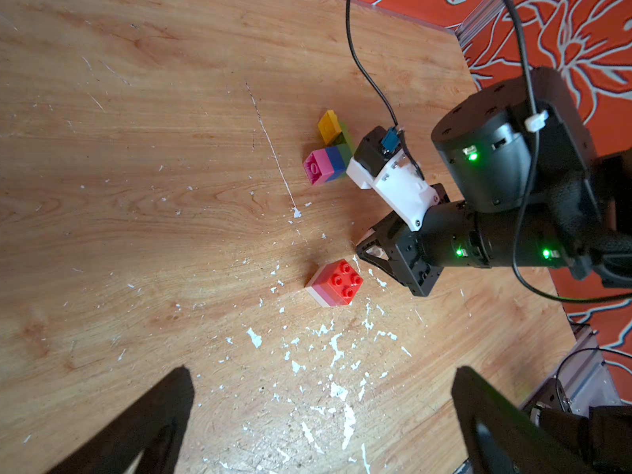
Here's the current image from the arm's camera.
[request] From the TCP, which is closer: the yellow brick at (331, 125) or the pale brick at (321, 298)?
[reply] pale brick
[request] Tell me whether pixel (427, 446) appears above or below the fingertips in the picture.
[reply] below
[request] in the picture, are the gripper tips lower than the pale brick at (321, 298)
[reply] yes
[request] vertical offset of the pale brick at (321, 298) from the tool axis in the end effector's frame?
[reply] down: 4.3 inches
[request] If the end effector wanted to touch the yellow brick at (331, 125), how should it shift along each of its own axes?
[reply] right: 0.5 inches; up: 1.7 inches; forward: 12.3 inches
